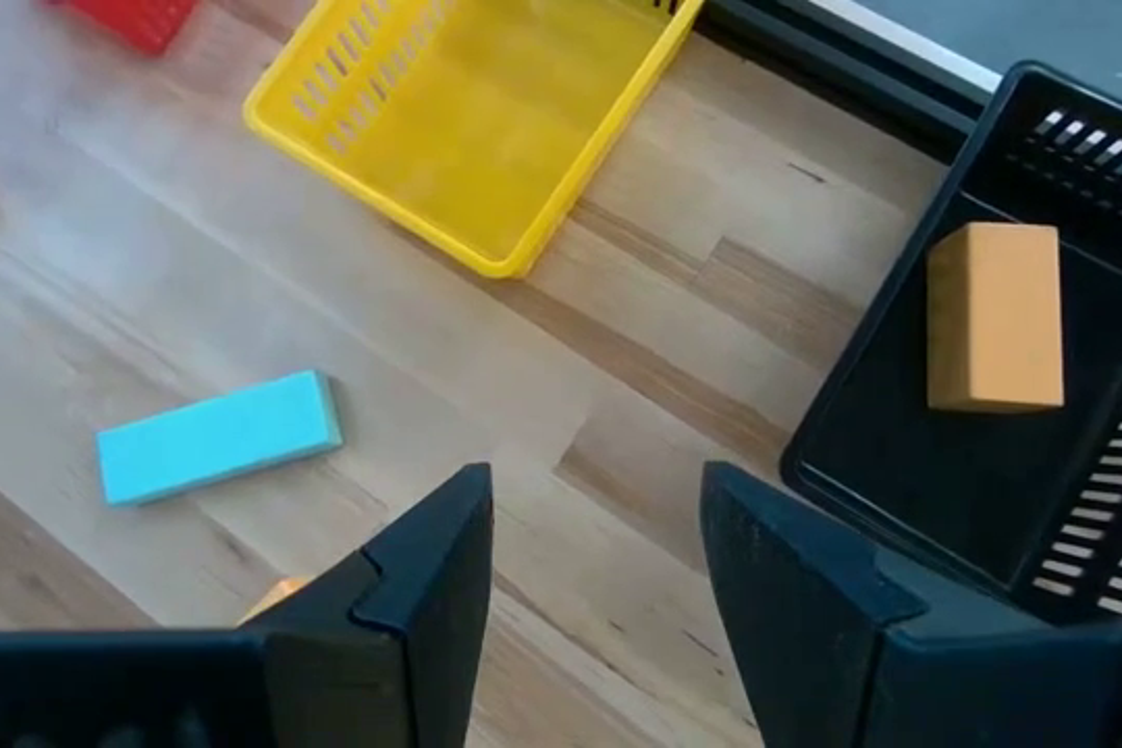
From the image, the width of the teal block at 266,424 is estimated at 3 cm.
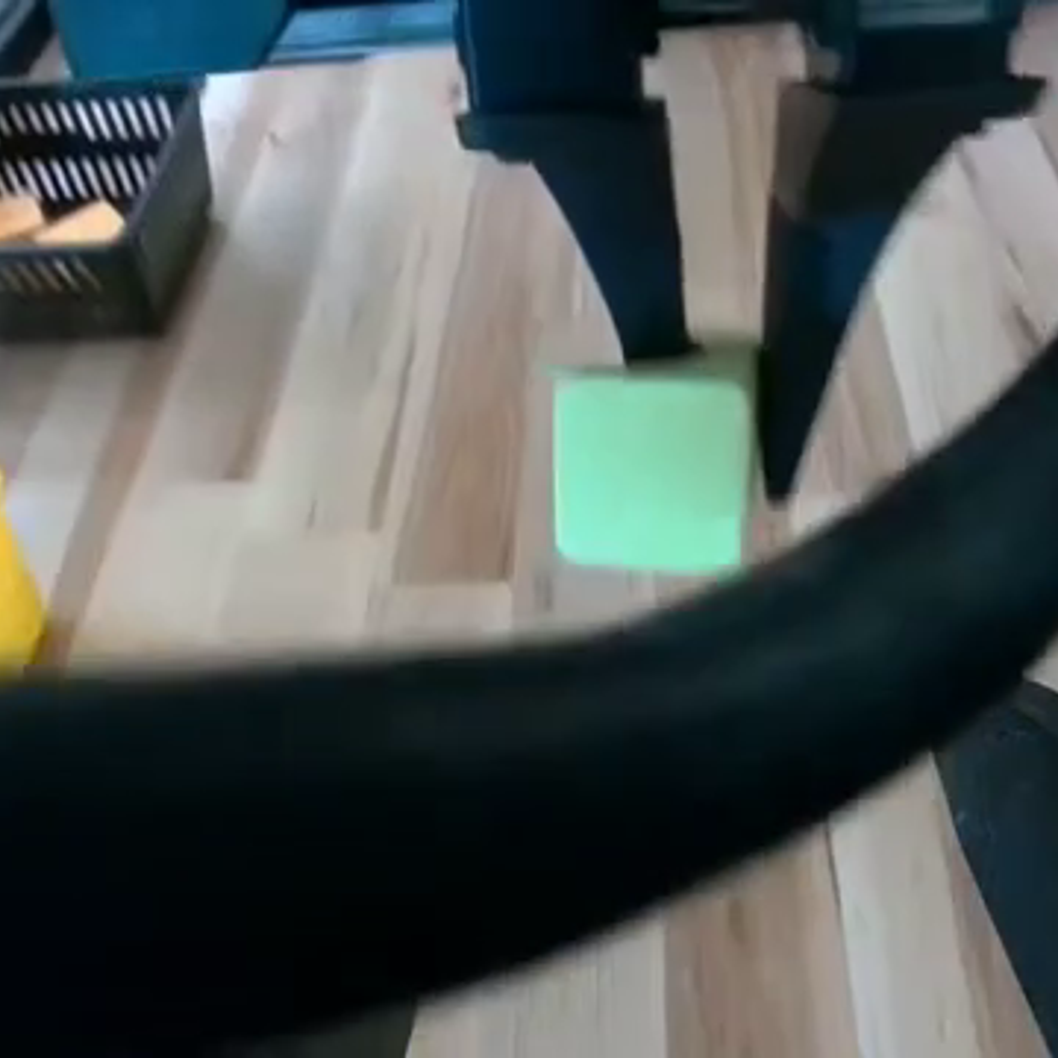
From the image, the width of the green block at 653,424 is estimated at 3 cm.
